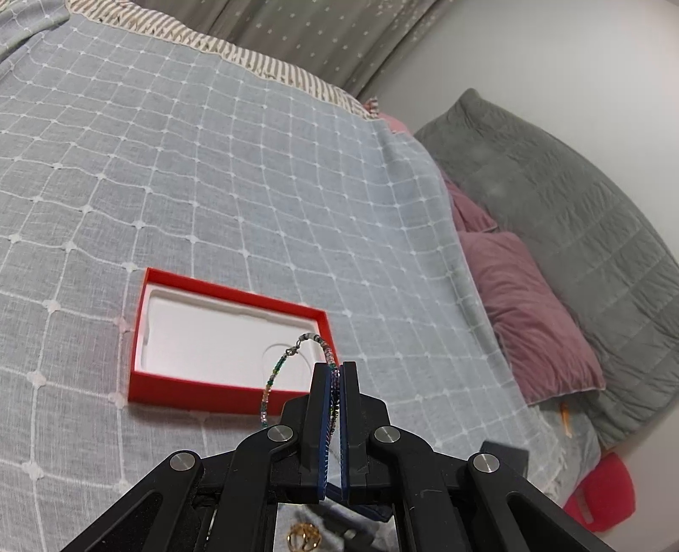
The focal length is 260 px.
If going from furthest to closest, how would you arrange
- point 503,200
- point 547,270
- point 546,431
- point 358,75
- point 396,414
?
point 358,75, point 503,200, point 547,270, point 546,431, point 396,414

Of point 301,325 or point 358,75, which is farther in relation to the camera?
point 358,75

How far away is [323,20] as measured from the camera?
5.346 feet

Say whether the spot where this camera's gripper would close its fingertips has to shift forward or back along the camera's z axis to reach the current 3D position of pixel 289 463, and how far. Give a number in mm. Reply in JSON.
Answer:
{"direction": "back", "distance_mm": 59}

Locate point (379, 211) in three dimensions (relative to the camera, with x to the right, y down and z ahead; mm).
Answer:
(97, -182, 753)

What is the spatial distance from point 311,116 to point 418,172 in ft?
1.070

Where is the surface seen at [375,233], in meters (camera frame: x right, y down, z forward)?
(0.078, -0.113, 0.682)

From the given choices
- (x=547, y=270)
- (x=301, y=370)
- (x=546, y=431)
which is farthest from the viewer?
(x=547, y=270)

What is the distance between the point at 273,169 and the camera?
607 mm

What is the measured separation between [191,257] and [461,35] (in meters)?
2.398

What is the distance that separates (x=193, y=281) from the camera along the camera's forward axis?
0.239 m

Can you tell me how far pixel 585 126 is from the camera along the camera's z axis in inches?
38.35

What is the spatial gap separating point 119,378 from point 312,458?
0.209 meters

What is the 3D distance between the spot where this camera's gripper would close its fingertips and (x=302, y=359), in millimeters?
167

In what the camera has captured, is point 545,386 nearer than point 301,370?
No

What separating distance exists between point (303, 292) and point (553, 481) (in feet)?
2.158

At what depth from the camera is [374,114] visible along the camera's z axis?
3.019ft

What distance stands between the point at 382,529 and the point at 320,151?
754 millimetres

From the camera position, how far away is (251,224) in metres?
0.443

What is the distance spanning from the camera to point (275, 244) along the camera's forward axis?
1.469 feet

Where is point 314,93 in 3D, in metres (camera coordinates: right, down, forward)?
(-0.075, -0.565, 0.796)

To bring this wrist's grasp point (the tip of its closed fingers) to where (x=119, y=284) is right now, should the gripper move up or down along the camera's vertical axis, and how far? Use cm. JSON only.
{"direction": "up", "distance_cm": 3.5}

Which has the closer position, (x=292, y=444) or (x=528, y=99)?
(x=292, y=444)

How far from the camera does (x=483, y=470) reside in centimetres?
6.2

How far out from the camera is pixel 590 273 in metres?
0.802

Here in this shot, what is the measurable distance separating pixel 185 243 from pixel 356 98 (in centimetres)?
228.4

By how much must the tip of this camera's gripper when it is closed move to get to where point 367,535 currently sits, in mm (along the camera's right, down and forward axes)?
(19, 141, 36)
